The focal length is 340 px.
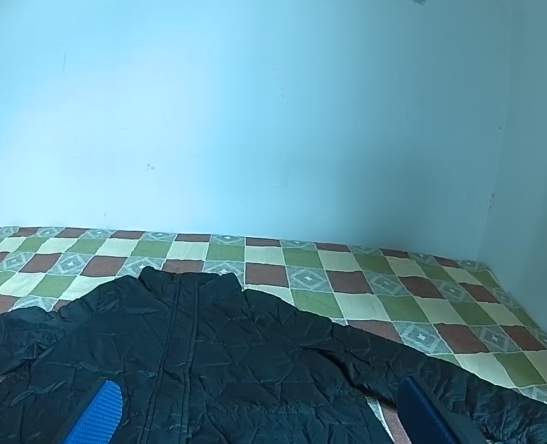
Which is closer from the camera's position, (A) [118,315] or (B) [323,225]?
(A) [118,315]

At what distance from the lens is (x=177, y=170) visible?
89.2 centimetres

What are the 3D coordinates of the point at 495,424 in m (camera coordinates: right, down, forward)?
(0.329, 0.271, 0.348)

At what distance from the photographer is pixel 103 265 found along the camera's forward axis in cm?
69.1

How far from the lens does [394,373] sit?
0.444 m

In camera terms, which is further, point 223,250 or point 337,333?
point 223,250

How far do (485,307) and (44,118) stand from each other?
4.295 ft

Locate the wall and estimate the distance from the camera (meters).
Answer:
(255,99), 0.867 meters

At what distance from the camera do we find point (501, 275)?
88.7cm

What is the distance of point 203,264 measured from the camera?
2.478 ft

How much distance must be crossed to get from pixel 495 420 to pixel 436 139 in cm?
79.8

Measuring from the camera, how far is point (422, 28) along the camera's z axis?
2.764 ft

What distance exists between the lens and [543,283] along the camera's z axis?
27.56 inches

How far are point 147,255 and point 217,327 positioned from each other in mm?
347

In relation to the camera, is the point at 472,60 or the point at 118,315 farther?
the point at 472,60

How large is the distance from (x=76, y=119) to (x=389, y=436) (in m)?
1.020

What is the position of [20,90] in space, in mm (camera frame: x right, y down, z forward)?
(-746, -446, 773)

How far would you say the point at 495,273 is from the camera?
36.10 inches
